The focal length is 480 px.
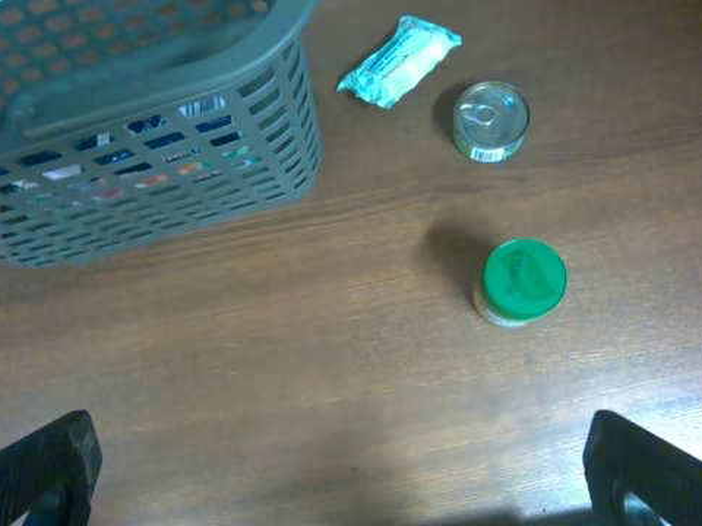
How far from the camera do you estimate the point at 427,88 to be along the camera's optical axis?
0.531 metres

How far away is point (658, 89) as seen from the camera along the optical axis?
0.499 m

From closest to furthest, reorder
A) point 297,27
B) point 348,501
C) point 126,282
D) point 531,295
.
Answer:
point 297,27
point 531,295
point 348,501
point 126,282

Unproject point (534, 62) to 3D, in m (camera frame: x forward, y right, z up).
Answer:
(0.523, 0.202, 0.222)

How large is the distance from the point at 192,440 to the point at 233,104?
344 mm

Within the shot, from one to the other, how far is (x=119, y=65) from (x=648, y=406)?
25.94 inches

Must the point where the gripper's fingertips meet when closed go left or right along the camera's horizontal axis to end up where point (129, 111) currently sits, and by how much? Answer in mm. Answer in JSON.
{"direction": "left", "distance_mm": 112}

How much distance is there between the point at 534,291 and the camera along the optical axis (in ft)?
1.259

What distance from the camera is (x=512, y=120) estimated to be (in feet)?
1.558

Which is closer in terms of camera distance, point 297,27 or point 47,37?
point 297,27

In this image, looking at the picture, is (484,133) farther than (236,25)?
No

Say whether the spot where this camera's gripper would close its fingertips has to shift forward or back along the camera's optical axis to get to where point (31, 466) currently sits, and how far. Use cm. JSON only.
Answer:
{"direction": "back", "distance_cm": 2.1}

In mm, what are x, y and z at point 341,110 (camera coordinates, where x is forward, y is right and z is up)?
(537, -11, 173)

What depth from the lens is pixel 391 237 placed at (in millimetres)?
496

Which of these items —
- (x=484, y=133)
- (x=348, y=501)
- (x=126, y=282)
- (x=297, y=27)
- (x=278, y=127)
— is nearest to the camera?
(x=297, y=27)

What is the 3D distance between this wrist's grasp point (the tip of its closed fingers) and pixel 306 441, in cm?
39.1

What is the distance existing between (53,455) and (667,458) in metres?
0.100

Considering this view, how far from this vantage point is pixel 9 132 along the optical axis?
0.811 feet

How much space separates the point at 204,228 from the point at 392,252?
20.9 cm

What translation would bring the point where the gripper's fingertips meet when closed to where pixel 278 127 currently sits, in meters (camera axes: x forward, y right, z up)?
(0.238, -0.049, 0.130)

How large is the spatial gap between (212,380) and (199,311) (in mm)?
73

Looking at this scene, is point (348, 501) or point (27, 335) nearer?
point (348, 501)

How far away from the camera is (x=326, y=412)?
0.462 meters

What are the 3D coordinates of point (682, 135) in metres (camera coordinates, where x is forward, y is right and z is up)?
(0.485, 0.338, 0.131)

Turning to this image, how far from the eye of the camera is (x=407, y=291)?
1.576 ft

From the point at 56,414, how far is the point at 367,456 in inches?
13.07

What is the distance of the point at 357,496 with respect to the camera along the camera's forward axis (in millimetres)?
441
